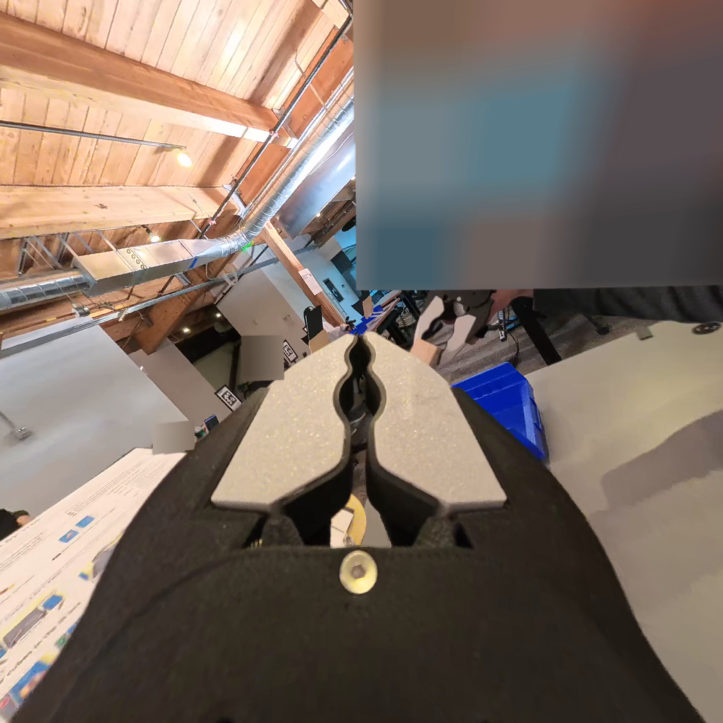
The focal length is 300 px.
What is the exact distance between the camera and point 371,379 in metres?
0.099

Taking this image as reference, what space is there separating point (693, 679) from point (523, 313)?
5.592ft

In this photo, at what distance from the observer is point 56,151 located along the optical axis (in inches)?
96.16

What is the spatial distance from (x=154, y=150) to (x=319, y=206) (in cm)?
202.1

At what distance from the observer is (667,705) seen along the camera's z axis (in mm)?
40

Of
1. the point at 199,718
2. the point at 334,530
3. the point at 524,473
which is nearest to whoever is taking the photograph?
the point at 199,718

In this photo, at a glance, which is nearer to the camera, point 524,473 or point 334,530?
point 524,473

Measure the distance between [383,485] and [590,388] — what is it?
0.653 metres

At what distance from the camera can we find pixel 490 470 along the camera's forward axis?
0.069 metres

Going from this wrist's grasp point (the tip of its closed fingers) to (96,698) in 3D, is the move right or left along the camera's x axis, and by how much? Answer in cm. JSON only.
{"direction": "left", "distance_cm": 3.3}

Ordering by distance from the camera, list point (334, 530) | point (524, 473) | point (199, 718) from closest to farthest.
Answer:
1. point (199, 718)
2. point (524, 473)
3. point (334, 530)

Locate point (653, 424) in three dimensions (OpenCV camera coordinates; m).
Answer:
(0.418, 0.091, 0.434)

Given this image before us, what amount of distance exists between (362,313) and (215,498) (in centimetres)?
499.5

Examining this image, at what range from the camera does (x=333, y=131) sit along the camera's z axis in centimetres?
338.4

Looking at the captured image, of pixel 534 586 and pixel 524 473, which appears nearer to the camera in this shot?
pixel 534 586

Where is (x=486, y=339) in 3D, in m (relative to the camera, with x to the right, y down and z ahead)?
(1.233, -0.221, 2.986)

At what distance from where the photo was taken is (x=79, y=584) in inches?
12.79

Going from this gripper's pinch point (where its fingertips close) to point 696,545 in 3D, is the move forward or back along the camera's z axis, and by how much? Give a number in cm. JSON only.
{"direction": "forward", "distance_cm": 16.3}

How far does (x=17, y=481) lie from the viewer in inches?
118.71

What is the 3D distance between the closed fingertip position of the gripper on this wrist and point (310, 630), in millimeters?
111

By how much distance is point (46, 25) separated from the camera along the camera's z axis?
181.2 cm

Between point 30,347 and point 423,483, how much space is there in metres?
5.087

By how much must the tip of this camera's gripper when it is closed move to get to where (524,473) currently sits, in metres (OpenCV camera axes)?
(0.037, 0.036, -0.074)

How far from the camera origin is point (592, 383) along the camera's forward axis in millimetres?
575

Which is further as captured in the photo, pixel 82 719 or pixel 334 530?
pixel 334 530

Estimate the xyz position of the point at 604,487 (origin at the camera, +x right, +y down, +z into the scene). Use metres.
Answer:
(0.327, 0.169, 0.408)

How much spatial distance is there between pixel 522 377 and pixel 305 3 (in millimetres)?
3995
